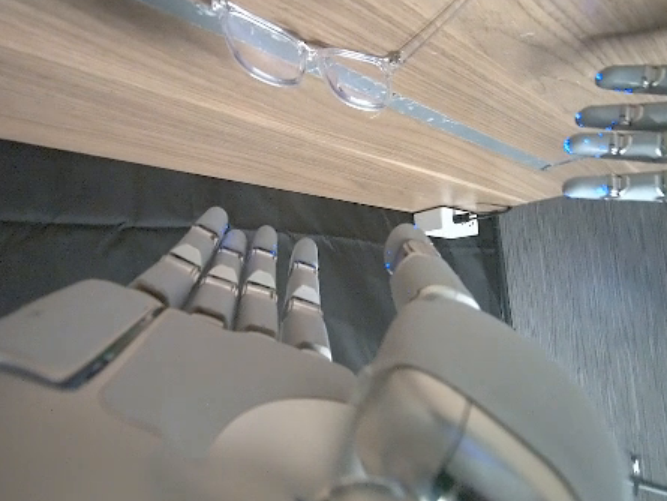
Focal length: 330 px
Find the real distance, not the image one, between the spot at (504, 62) and the spot at (321, 194).

34.5 cm

Say how far the spot at (308, 152) is from the spot at (576, 252).

178.3 cm

distance from camera to the spot at (657, 108)?

26.7 cm

Answer this for the image: the spot at (541, 159) closer to the camera than the spot at (308, 152)? (yes/no)

No

Checking: how far is the spot at (504, 62) from my camera right now?

28.9 cm

distance camera the spot at (576, 252)

176.3 cm

Q: distance between the spot at (541, 159) and the spot at (657, 108)?

26.6 cm

How far is the spot at (321, 194) from where the picture was taken?

59.3 cm

